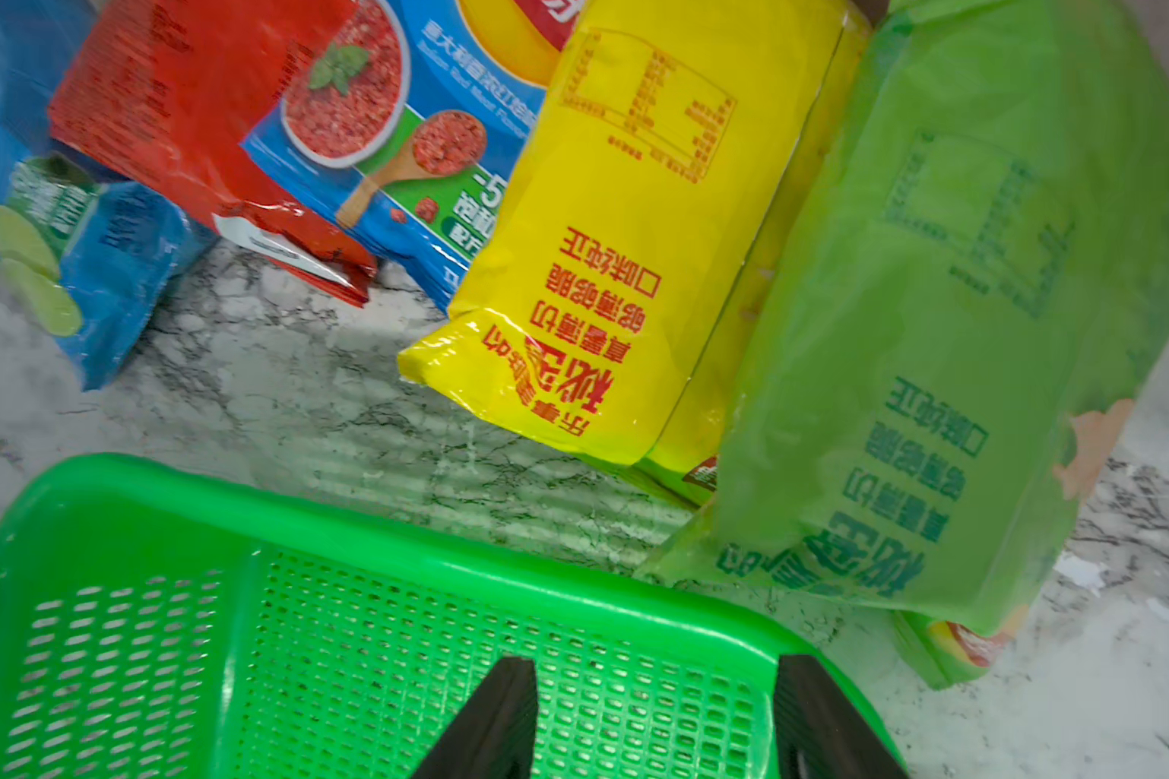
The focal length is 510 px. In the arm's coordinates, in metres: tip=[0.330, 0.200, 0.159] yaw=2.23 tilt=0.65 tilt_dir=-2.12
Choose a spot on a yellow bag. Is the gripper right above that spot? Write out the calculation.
Yellow bag: at (590, 344)
Spot straight below the gripper: (692, 617)
Offset right in the image ≈ -0.032 m
Offset up in the image ≈ 0.076 m
Image right, in the arm's axes = (cos(yaw), sin(yaw)) = (cos(2.23), sin(2.23)) = (-0.612, 0.790)
Image up, in the arm's axes = (-sin(yaw), cos(yaw)) = (-0.790, -0.612)
Move = offset right × image right + offset up × image up = -0.032 × (-0.612, 0.790) + 0.076 × (-0.790, -0.612) = (-0.040, -0.072) m
New position = tip + move = (0.330, 0.200) + (-0.040, -0.072) = (0.290, 0.128) m
Length of the move = √((-0.040)² + (-0.072)²) = 0.082 m
Lined up (within 0.02 m)? 0.082 ≥ 0.02, so no
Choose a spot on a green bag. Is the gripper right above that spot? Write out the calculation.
Green bag: at (990, 278)
Spot straight below the gripper: (692, 617)
Offset right in the image ≈ 0.076 m
Offset up in the image ≈ 0.083 m
Image right, in the arm's axes = (cos(yaw), sin(yaw)) = (cos(2.23), sin(2.23)) = (-0.612, 0.790)
Image up, in the arm's axes = (-sin(yaw), cos(yaw)) = (-0.790, -0.612)
Move = offset right × image right + offset up × image up = 0.076 × (-0.612, 0.790) + 0.083 × (-0.790, -0.612) = (-0.112, 0.009) m
New position = tip + move = (0.330, 0.200) + (-0.112, 0.009) = (0.218, 0.209) m
Length of the move = √((-0.112)² + 0.009²) = 0.112 m
Lined up (within 0.02 m)? 0.112 ≥ 0.02, so no
